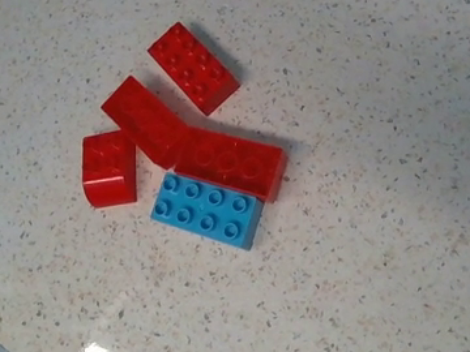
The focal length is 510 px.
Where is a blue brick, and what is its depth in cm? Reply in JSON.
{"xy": [208, 210], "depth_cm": 31.2}
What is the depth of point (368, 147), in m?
0.31
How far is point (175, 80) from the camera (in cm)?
35.1
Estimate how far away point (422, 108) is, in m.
0.31
